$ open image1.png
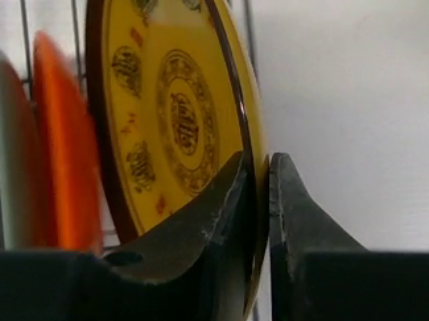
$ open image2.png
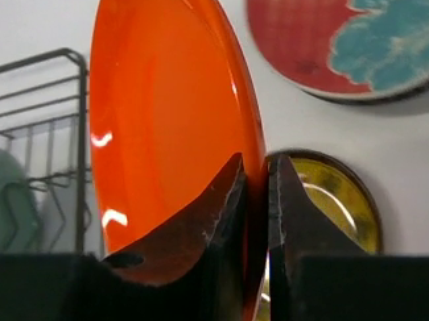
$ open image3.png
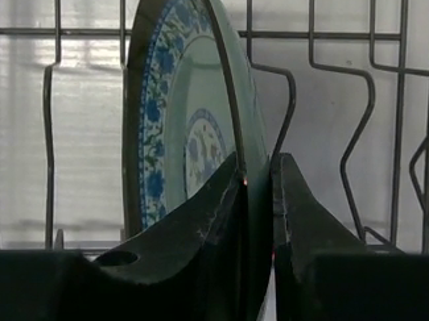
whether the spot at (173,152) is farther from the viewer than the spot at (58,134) nope
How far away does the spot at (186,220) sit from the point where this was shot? 9.8 cm, roughly.
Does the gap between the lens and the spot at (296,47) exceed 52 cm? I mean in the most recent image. nope
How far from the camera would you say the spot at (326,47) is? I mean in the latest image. I'd estimate 26.2 cm.
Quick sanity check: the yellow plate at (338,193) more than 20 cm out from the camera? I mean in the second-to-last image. yep
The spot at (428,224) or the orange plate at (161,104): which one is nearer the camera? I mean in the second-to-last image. That's the orange plate at (161,104).
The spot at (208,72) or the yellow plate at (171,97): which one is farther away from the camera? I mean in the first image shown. The yellow plate at (171,97) is the farther one.
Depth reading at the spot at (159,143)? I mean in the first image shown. About 21.3 cm.
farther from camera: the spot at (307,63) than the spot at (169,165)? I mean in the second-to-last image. yep
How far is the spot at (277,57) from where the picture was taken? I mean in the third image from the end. I'd estimate 34.4 cm.
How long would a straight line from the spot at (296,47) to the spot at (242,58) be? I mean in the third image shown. I get 14.0 cm.
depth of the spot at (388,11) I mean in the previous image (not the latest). That's 38.1 cm.
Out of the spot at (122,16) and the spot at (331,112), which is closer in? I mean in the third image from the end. The spot at (122,16) is nearer.
